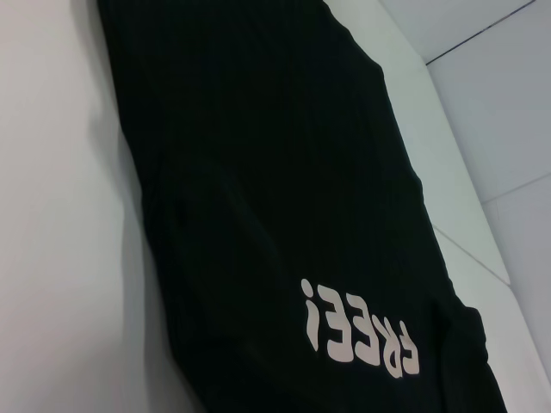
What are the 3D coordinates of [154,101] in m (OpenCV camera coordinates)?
(-0.067, -0.063, 0.306)

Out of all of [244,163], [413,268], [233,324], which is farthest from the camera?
[413,268]

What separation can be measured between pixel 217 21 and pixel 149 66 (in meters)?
0.125

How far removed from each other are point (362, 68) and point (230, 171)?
436mm

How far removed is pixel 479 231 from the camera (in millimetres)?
945

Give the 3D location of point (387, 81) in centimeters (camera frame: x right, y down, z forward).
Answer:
(18.8, -20.5, 84.0)

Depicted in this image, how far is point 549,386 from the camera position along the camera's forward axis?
87.5 centimetres

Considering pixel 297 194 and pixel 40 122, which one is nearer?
pixel 40 122

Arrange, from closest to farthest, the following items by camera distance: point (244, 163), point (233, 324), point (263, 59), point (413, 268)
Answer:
point (233, 324) → point (244, 163) → point (263, 59) → point (413, 268)

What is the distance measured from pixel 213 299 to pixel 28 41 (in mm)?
155

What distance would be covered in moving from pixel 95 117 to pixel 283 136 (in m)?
0.194

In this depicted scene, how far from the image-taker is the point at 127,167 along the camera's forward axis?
272mm

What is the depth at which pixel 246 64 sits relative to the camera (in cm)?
43.1

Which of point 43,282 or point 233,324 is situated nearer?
point 43,282

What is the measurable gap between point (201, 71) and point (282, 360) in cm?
20.1

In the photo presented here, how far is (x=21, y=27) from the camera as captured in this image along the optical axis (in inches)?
9.96

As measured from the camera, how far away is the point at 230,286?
0.283 m

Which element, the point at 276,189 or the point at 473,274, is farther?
the point at 473,274

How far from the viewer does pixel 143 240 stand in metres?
0.260

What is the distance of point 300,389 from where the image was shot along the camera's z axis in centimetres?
30.4

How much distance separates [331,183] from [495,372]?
1.187 ft

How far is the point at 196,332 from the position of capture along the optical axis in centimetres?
25.3

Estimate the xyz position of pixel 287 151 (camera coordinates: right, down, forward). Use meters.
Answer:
(0.015, -0.047, 0.428)
